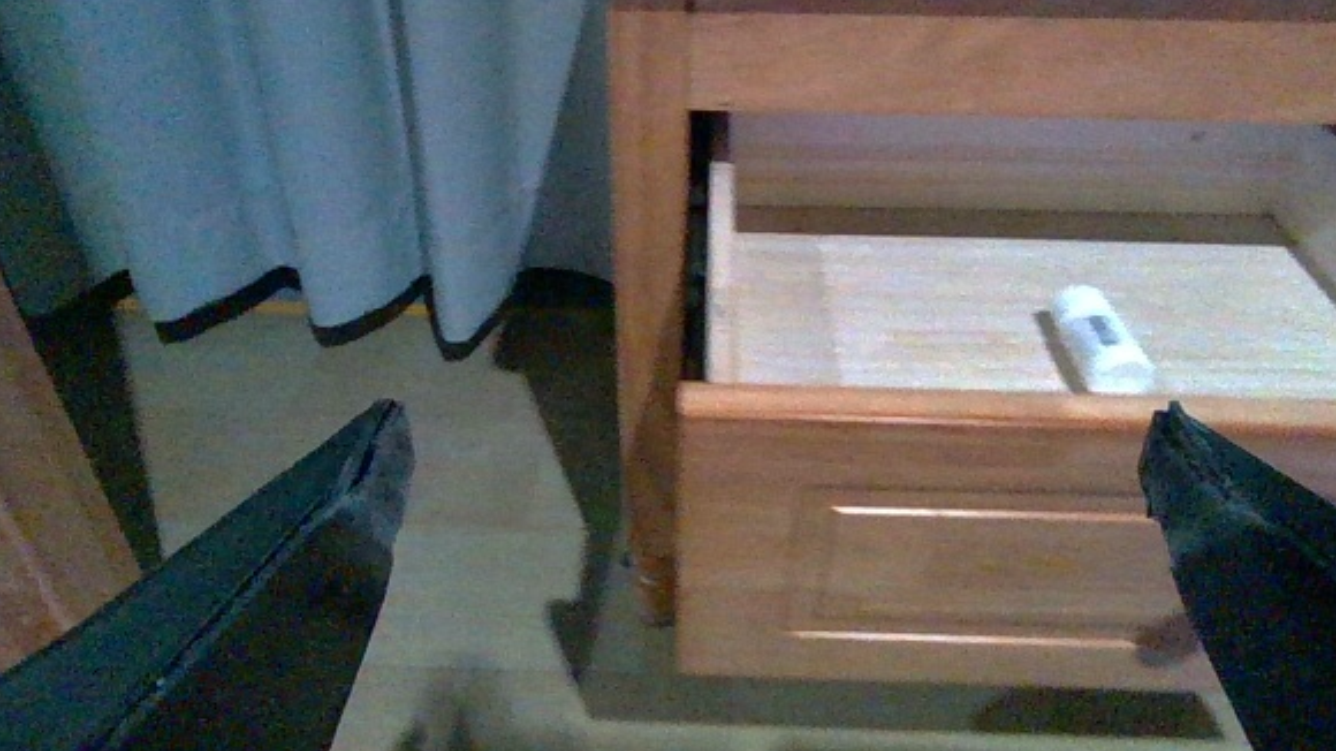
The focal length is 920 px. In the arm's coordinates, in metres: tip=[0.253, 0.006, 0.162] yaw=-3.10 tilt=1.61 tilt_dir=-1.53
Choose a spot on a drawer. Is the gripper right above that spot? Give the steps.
Drawer: pixel (1035, 489)
Where the gripper would land: below the image
Error right in the image: about 0.108 m
Error up in the image: about 0.153 m
Image right, in the arm's axes = (cos(yaw), sin(yaw)) = (cos(-3.10), sin(-3.10)) = (-0.999, -0.042)
Image up, in the arm's axes = (-sin(yaw), cos(yaw)) = (0.042, -0.999)
Move = error right * image right + error up * image up = 0.108 * (-0.999, -0.042) + 0.153 * (0.042, -0.999) = (-0.101, -0.157) m
Target = tip + move = (0.253, 0.006) + (-0.101, -0.157) = (0.152, -0.151) m
Distance to move = sqrt((-0.101)^2 + (-0.157)^2) = 0.187 m
Lined up (within 0.02 m)? 0.187 >= 0.02, so no
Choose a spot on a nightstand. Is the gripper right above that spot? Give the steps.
Nightstand: pixel (648, 213)
Where the gripper would land: below the image
Error right in the image: about -0.026 m
Error up in the image: about 0.296 m
Image right, in the arm's axes = (cos(yaw), sin(yaw)) = (cos(-3.10), sin(-3.10)) = (-0.999, -0.042)
Image up, in the arm's axes = (-sin(yaw), cos(yaw)) = (0.042, -0.999)
Move = error right * image right + error up * image up = -0.026 * (-0.999, -0.042) + 0.296 * (0.042, -0.999) = (0.038, -0.295) m
Target = tip + move = (0.253, 0.006) + (0.038, -0.295) = (0.291, -0.289) m
Distance to move = sqrt(0.038^2 + (-0.295)^2) = 0.297 m
Lined up (within 0.02 m)? 0.297 >= 0.02, so no
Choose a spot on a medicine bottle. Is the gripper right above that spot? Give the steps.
Medicine bottle: pixel (1097, 339)
Where the gripper would land: below the image
Error right in the image: about 0.177 m
Error up in the image: about 0.264 m
Image right, in the arm's axes = (cos(yaw), sin(yaw)) = (cos(-3.10), sin(-3.10)) = (-0.999, -0.042)
Image up, in the arm's axes = (-sin(yaw), cos(yaw)) = (0.042, -0.999)
Move = error right * image right + error up * image up = 0.177 * (-0.999, -0.042) + 0.264 * (0.042, -0.999) = (-0.166, -0.271) m
Target = tip + move = (0.253, 0.006) + (-0.166, -0.271) = (0.087, -0.265) m
Distance to move = sqrt((-0.166)^2 + (-0.271)^2) = 0.318 m
Lined up (within 0.02 m)? 0.318 >= 0.02, so no
